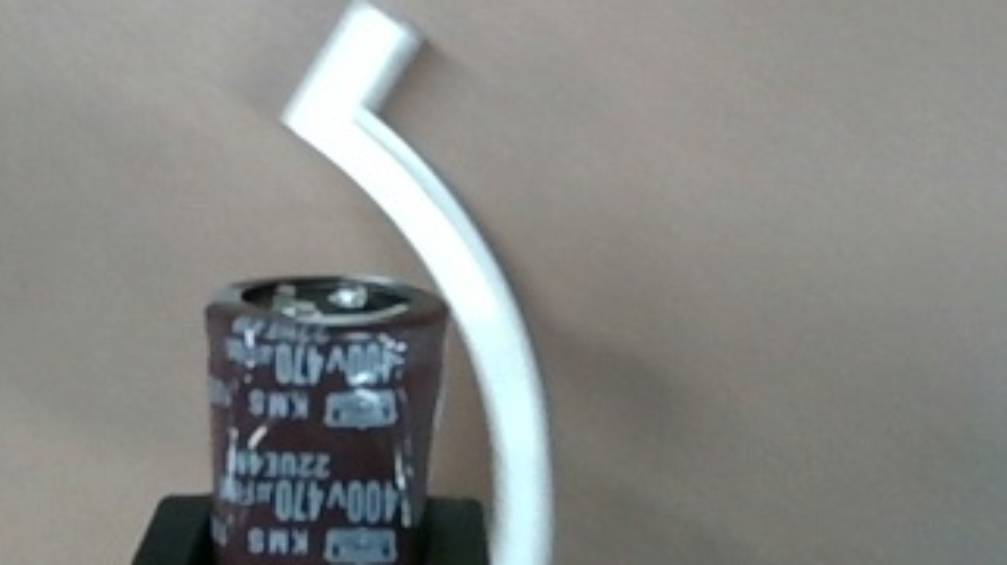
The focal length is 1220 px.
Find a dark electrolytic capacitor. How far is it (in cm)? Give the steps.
Pixel: (324, 365)
Opposite edges: (218, 554), (418, 554)
Size in the image = 418 − 218 = 200 px
Physical size ≈ 2.3 cm
Depth = focal length × physical size / size in the image = 1220 × 2.3 / 200 = 14.0 cm
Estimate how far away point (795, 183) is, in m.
0.223
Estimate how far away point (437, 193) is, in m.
0.220
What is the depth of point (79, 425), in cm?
24.0
